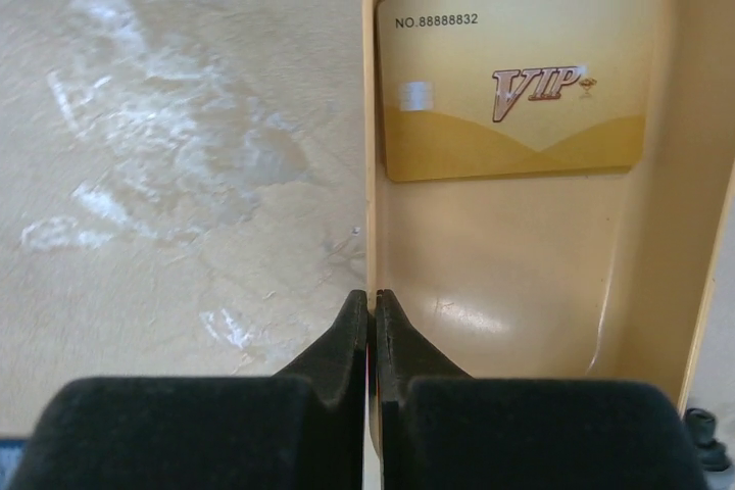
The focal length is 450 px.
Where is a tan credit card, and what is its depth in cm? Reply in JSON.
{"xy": [517, 77], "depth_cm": 14.0}
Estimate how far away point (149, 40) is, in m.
0.164
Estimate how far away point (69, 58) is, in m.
0.161
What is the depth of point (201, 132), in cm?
17.6
